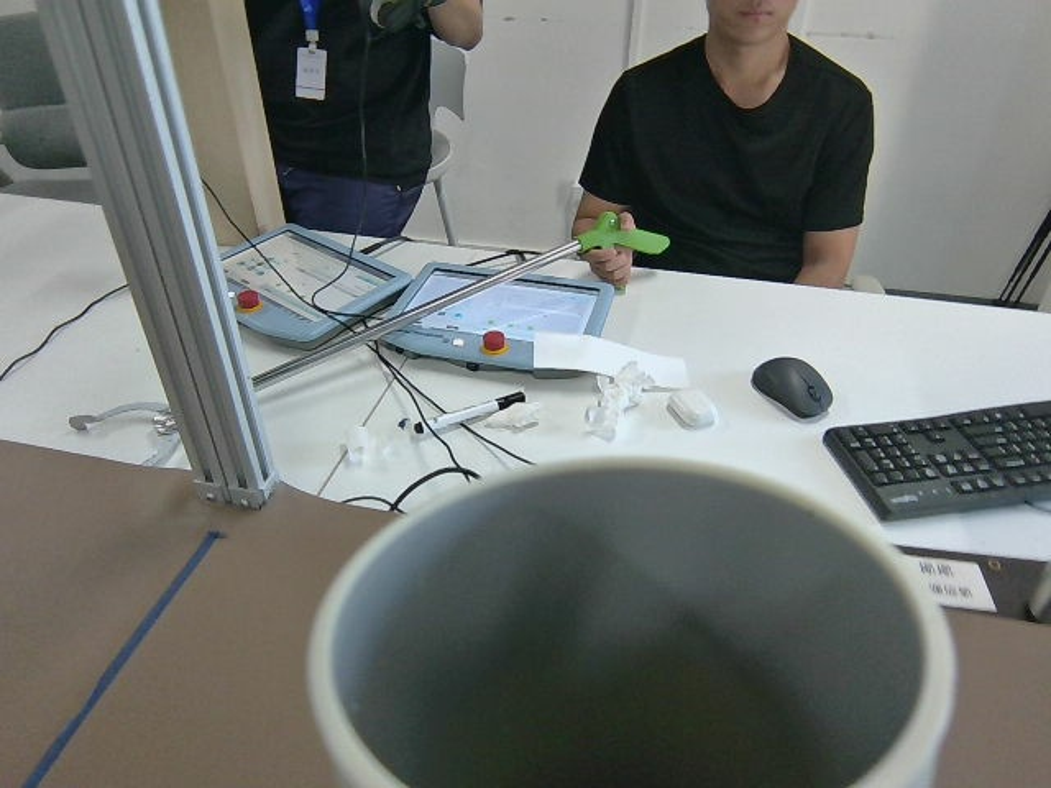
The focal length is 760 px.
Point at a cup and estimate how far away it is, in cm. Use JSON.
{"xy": [611, 623], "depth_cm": 14.5}
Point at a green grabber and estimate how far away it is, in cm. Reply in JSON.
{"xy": [608, 233], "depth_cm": 112.0}
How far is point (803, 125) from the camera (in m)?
1.225
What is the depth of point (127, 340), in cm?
105.9
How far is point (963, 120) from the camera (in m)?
2.108
